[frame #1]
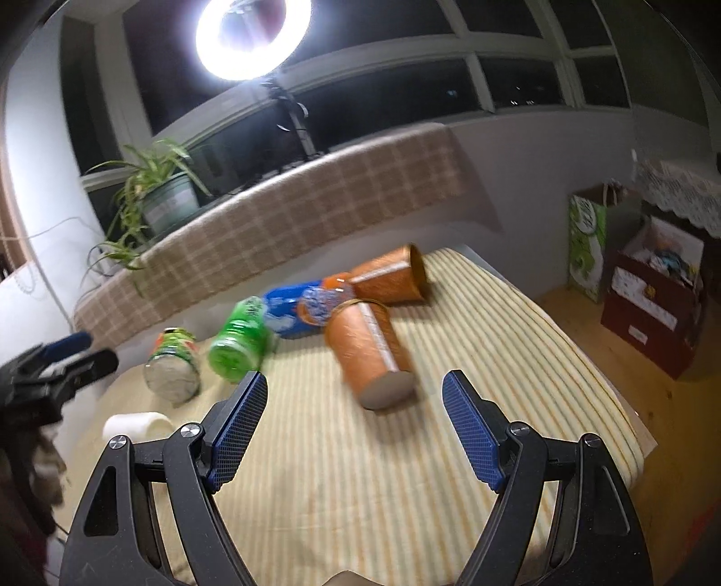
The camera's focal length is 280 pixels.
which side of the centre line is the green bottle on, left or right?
left
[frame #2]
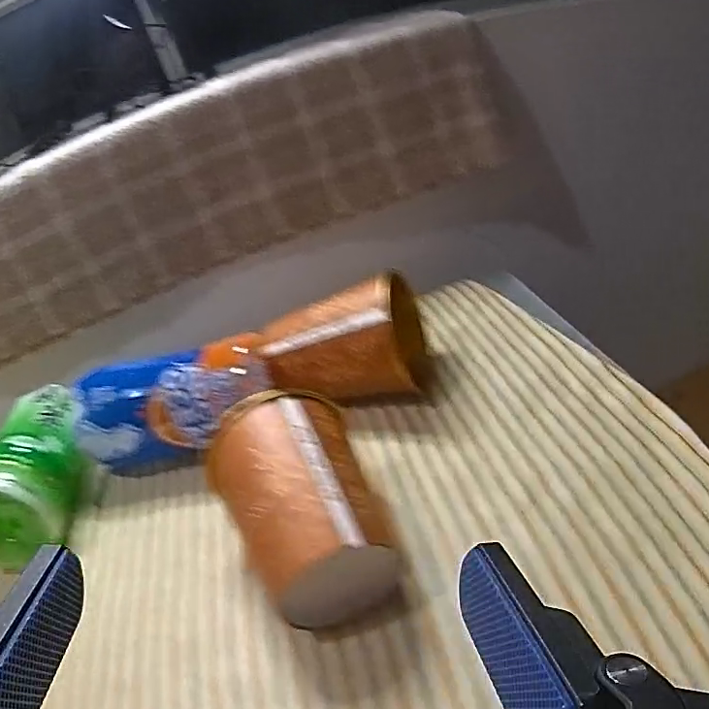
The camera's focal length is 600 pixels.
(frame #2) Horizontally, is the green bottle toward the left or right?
left
